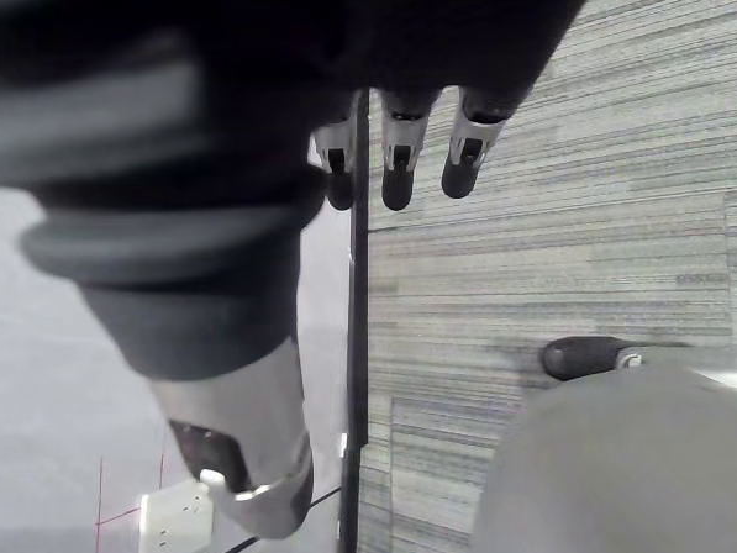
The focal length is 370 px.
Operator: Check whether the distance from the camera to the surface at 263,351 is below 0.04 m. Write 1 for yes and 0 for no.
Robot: 0
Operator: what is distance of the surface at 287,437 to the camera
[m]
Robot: about 0.079 m
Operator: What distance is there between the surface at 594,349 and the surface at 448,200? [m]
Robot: about 0.370 m
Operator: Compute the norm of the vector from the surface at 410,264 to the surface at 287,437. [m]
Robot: about 0.703 m
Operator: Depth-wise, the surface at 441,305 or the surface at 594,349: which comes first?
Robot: the surface at 594,349
